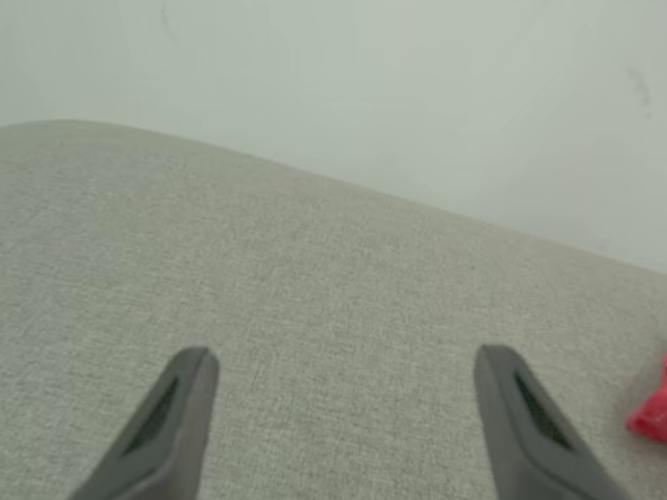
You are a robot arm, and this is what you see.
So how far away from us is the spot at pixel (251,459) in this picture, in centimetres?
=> Somewhere near 20.8 centimetres.
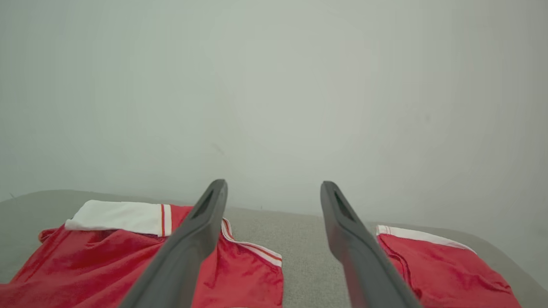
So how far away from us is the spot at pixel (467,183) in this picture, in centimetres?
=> Somewhere near 60.0 centimetres.
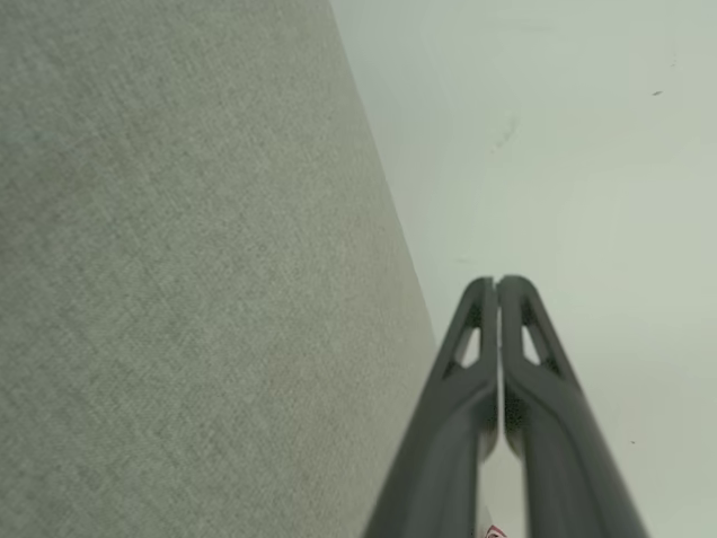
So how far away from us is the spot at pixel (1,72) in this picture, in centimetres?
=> Somewhere near 14.9 centimetres.
